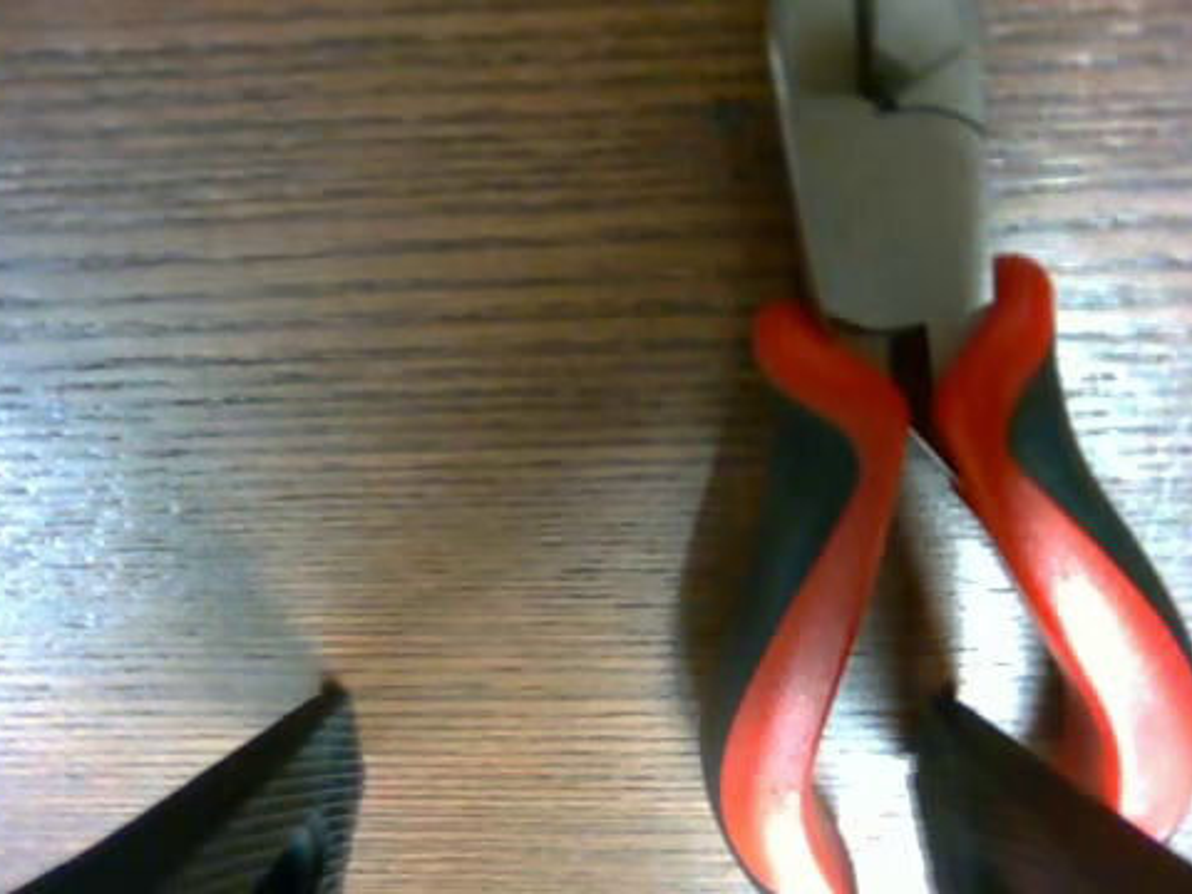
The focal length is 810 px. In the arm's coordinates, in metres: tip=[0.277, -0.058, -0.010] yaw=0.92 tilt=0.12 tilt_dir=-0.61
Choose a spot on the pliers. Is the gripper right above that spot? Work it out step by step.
Pliers: at (875, 58)
Going straight down, the gripper lands at: (631, 722)
Error right in the picture ≈ 0.016 m
Error up in the picture ≈ 0.074 m
Picture right, in the arm's axes = (cos(yaw), sin(yaw)) = (cos(0.92), sin(0.92)) = (0.606, 0.796)
Picture up, in the arm's axes = (-sin(yaw), cos(yaw)) = (-0.796, 0.606)
Move = error right × picture right + error up × picture up = 0.016 × (0.606, 0.796) + 0.074 × (-0.796, 0.606) = (-0.049, 0.058) m
Goal = tip + move = (0.277, -0.058) + (-0.049, 0.058) = (0.228, 0.000) m
Distance to move = √((-0.049)² + 0.058²) = 0.076 m
Lined up (within 0.02 m)? 0.076 ≥ 0.02, so no
